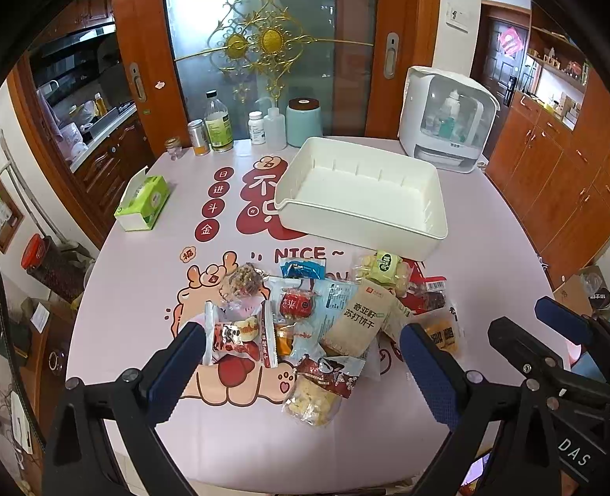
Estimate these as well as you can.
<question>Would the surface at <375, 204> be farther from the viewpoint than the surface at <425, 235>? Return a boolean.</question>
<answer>true</answer>
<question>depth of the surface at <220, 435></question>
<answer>246 millimetres</answer>
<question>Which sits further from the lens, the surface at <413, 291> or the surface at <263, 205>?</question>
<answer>the surface at <263, 205></answer>
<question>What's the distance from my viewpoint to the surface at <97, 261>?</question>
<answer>426 millimetres</answer>
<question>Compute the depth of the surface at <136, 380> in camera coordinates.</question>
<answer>60 millimetres</answer>
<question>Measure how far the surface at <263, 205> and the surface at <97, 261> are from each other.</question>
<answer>441 millimetres</answer>
